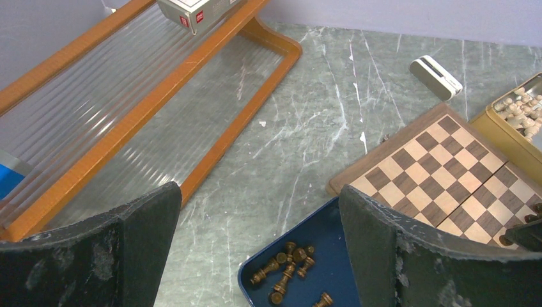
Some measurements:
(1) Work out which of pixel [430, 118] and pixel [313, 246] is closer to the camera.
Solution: Pixel [313, 246]
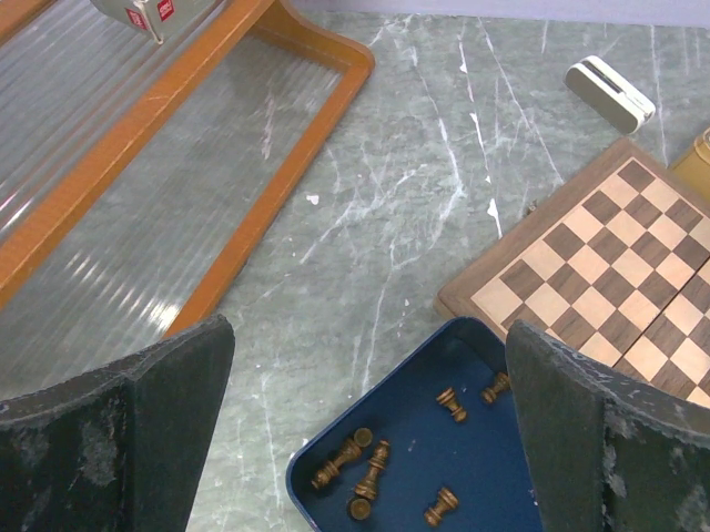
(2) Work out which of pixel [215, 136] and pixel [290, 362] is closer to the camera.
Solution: Pixel [290, 362]
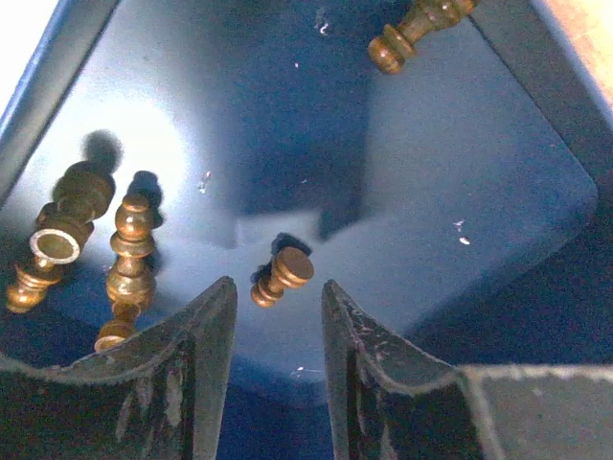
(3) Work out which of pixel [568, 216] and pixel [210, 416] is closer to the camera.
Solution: Pixel [210, 416]
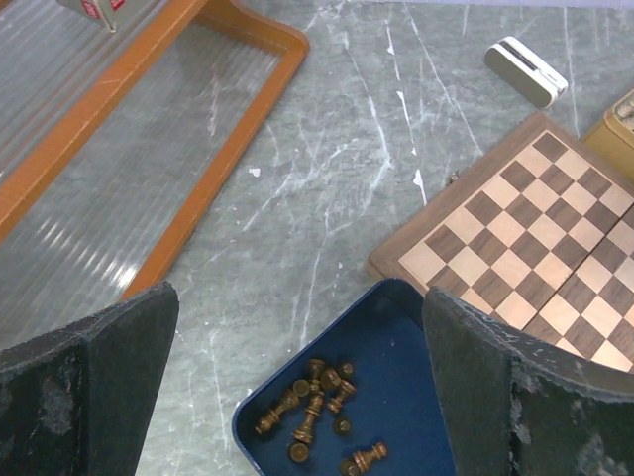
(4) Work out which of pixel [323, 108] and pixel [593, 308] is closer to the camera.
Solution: Pixel [593, 308]
